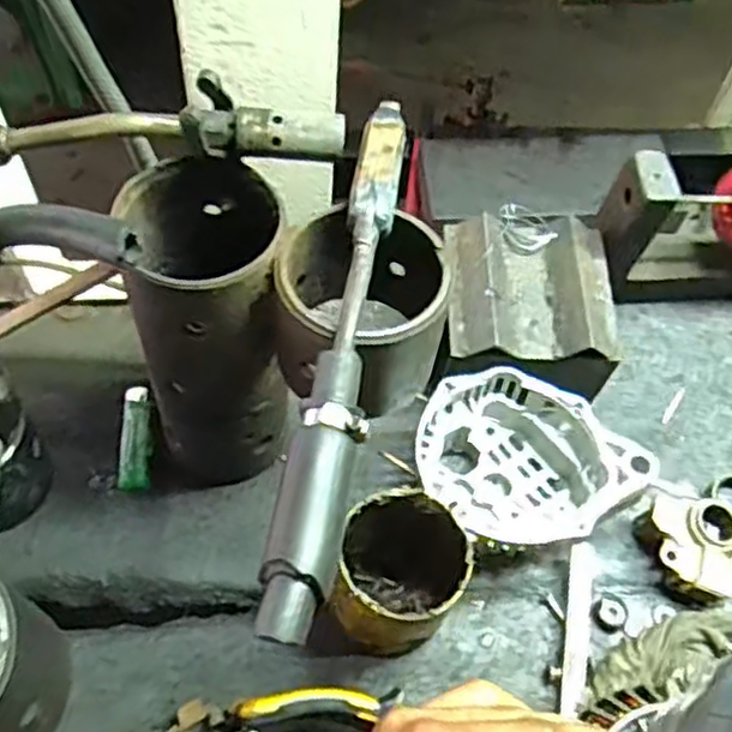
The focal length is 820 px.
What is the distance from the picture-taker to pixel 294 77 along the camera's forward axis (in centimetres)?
68.9

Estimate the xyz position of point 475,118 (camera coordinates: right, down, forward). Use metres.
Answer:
(0.172, -0.389, 1.295)

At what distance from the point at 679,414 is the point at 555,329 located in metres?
0.14

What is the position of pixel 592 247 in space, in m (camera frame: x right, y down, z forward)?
(0.169, -0.088, 0.617)

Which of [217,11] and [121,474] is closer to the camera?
[121,474]

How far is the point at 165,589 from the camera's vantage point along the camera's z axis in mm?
553

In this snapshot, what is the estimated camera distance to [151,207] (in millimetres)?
448

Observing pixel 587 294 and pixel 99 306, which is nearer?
pixel 587 294

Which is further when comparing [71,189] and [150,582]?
[71,189]

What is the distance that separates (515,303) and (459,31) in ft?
6.32

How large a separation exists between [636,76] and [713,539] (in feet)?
6.28

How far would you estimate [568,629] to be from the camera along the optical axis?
0.54 m

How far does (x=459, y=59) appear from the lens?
7.380 feet

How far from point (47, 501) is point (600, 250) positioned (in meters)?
0.45

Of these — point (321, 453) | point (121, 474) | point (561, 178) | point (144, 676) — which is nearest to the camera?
point (321, 453)

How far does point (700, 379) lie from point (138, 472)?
0.44 m

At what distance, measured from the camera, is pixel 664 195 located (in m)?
0.57

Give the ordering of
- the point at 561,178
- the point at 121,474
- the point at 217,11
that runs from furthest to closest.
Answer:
the point at 561,178 → the point at 217,11 → the point at 121,474

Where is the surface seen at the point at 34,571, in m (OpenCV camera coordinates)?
(-0.224, 0.139, 0.541)

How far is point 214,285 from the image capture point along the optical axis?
15.60 inches

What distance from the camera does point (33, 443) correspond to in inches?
20.74

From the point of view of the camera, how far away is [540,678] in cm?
53.0

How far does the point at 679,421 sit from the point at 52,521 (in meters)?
0.47
